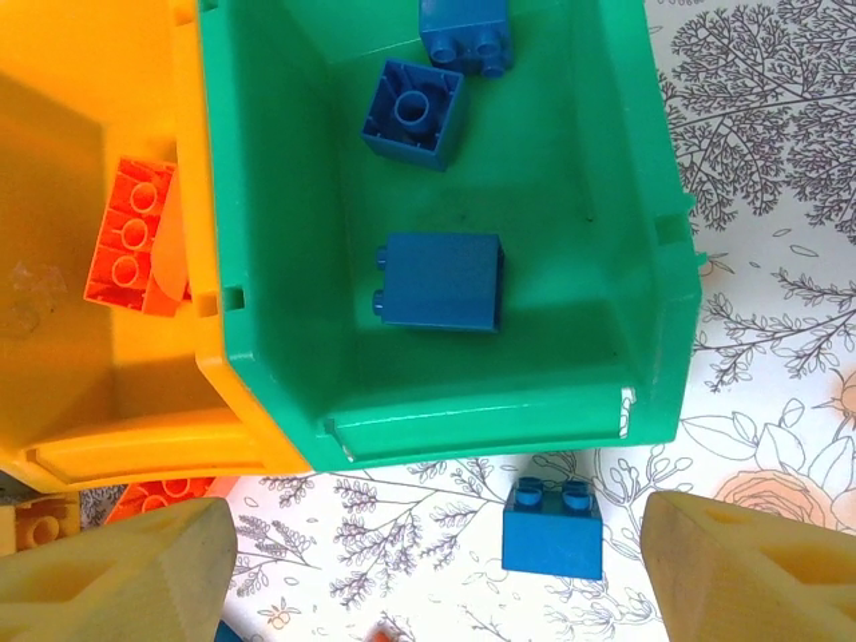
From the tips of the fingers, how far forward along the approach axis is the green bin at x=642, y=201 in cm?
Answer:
The green bin at x=642, y=201 is 5.2 cm ahead.
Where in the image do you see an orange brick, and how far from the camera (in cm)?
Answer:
x=130, y=234, 22.1 cm
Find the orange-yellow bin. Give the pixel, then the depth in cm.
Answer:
x=80, y=442, 19.1 cm
